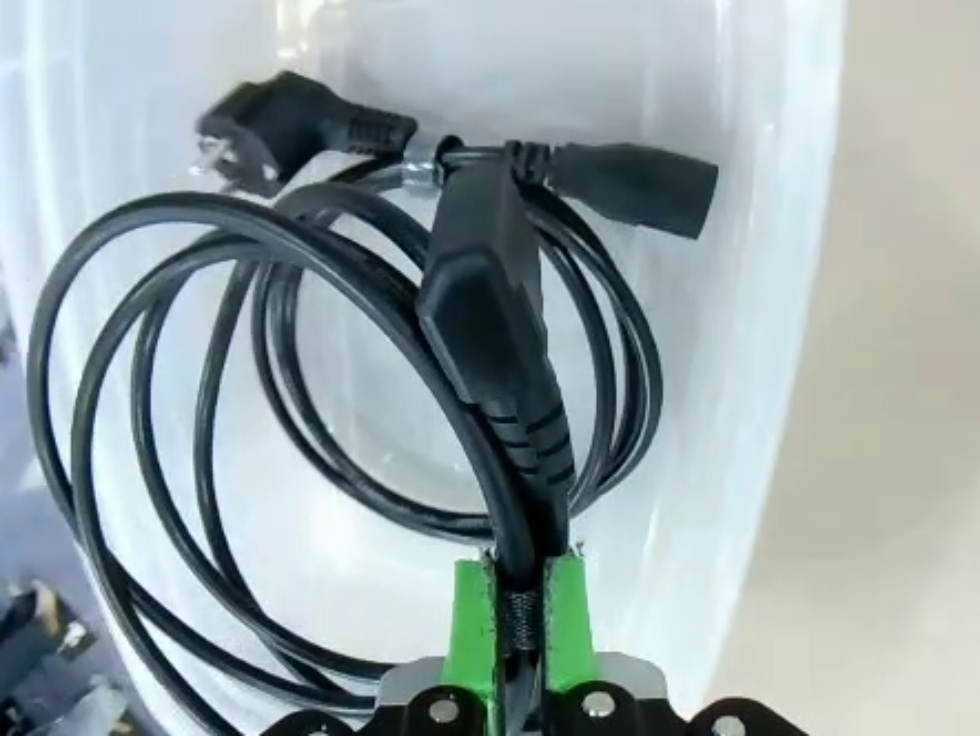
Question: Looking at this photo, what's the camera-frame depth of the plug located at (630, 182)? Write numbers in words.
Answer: Twenty-two centimetres

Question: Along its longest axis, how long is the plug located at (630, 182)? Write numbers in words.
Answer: Five centimetres

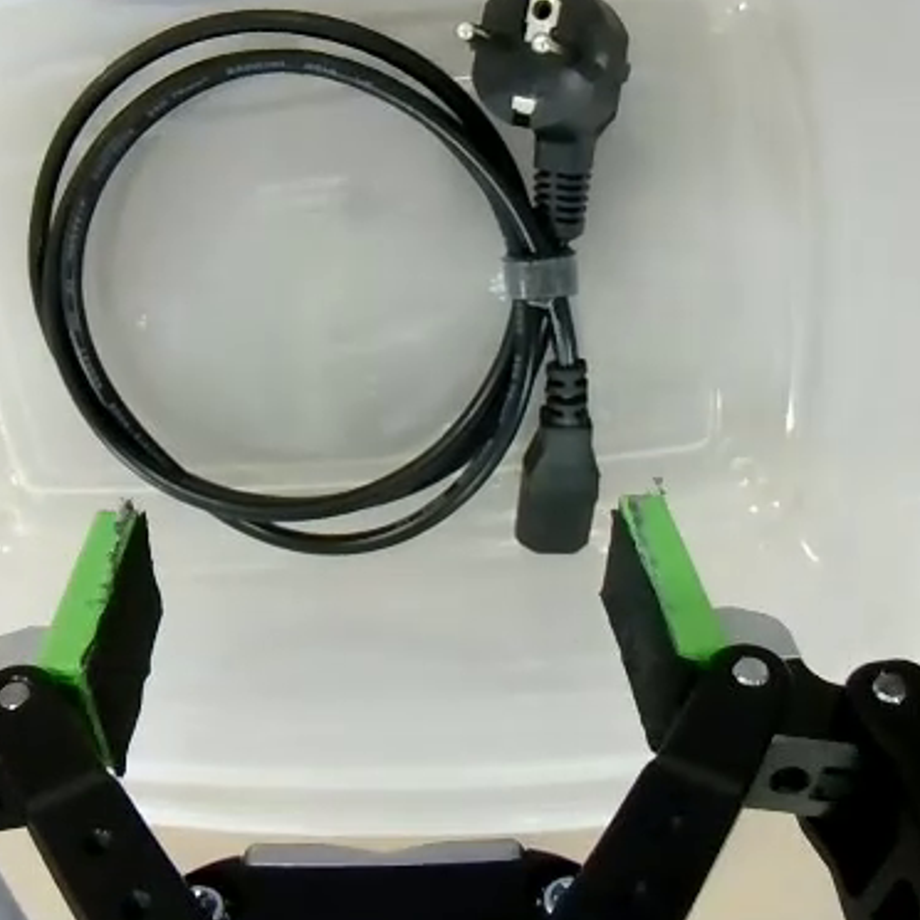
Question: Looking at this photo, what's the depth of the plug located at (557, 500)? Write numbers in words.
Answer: Twenty-five centimetres

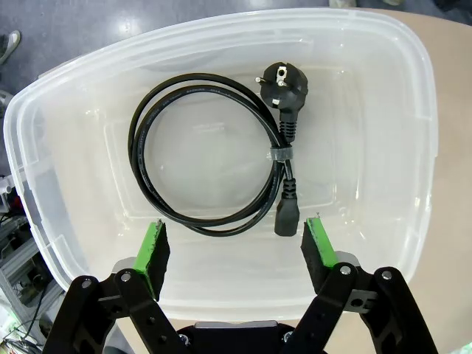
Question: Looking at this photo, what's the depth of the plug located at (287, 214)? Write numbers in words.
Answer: Twenty-five centimetres

